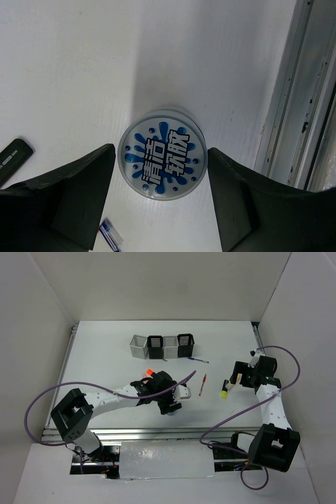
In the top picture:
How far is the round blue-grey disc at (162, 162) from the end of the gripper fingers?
0.010 m

